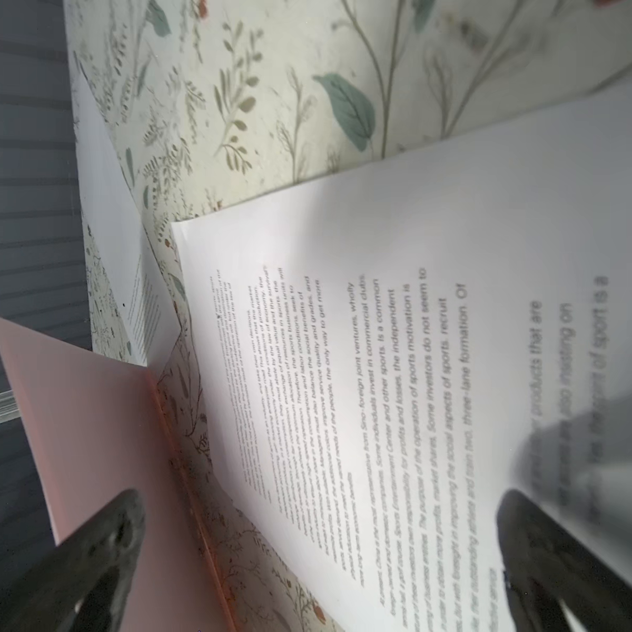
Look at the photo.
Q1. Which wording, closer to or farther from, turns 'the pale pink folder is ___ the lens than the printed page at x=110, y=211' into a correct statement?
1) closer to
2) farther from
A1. 1

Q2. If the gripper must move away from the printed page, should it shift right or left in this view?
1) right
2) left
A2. 1

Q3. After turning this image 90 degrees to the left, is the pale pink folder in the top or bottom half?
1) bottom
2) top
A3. 1

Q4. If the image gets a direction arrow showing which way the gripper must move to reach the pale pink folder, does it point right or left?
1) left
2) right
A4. 1

